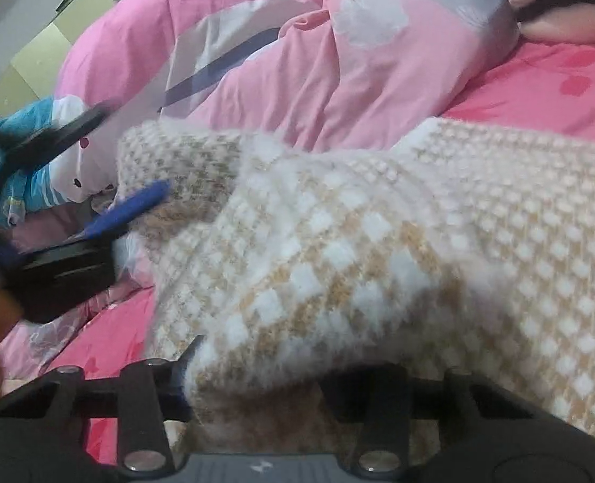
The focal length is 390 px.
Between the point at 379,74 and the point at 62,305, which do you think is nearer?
the point at 62,305

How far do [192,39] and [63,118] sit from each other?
308mm

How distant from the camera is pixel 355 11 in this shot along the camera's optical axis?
47.8 cm

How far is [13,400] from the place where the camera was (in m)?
0.063

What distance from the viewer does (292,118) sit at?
49.9 centimetres

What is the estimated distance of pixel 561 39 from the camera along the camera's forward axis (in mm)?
357

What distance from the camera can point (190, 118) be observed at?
2.064ft

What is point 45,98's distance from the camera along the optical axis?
28.68 inches

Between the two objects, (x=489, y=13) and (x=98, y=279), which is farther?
(x=489, y=13)

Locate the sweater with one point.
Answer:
(415, 254)

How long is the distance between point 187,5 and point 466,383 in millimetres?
695

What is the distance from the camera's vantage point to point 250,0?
0.573 metres

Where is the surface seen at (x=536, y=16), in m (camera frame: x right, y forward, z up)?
(0.311, 0.379, 0.285)

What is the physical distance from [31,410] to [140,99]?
700 millimetres

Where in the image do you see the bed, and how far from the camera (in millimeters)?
(575,83), 294 millimeters

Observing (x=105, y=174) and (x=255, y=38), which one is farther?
(x=105, y=174)

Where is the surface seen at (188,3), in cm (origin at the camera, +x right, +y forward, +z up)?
(-17.5, 57.6, 40.9)

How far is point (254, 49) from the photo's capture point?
599 millimetres

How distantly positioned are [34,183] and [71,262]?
2.280ft
